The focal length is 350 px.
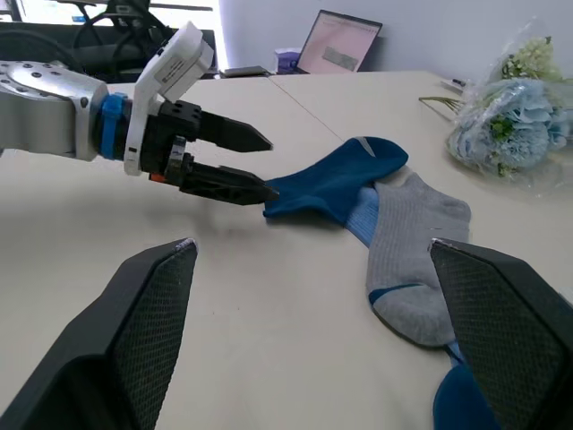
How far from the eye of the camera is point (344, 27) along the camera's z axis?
108.1cm

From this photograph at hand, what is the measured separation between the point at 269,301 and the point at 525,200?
31.5cm

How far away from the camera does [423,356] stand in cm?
21.3

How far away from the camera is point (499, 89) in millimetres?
388

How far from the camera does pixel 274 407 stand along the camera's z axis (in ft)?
0.592

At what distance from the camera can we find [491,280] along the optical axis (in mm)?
74

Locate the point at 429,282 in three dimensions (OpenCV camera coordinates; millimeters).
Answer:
(100, 46, 243)

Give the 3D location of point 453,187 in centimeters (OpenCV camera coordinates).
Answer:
(18.6, -3.1, 38.5)

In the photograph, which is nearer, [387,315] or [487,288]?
[487,288]

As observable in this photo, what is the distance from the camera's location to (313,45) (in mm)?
1211

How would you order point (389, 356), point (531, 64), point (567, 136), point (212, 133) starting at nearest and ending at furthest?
1. point (389, 356)
2. point (212, 133)
3. point (567, 136)
4. point (531, 64)

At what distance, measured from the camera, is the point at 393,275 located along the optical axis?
0.252m

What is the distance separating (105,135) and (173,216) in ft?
0.275

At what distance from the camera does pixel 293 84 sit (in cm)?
65.9

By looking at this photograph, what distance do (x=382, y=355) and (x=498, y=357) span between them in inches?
5.95

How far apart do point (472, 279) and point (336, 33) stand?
1.198 m

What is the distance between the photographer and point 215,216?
0.305 meters

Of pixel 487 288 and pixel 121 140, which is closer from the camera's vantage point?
pixel 487 288

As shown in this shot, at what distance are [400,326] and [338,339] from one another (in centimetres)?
4.1

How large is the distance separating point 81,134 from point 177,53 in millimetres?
92

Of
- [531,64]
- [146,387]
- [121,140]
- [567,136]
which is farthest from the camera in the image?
[531,64]

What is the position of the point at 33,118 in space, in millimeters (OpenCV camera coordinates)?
(-167, -65, 229)

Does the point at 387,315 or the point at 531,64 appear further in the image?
the point at 531,64
